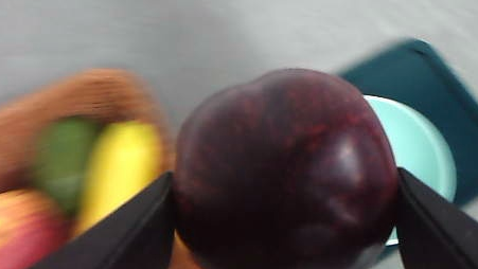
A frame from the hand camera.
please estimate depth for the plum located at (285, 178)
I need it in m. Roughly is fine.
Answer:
Around 0.10 meters
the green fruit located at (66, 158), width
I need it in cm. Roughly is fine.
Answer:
Around 4 centimeters
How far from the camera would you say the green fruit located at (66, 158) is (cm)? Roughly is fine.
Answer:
Around 37 centimeters
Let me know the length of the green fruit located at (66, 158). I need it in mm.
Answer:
Around 64 millimeters
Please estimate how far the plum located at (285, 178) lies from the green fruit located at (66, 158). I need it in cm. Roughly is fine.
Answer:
Around 32 centimeters
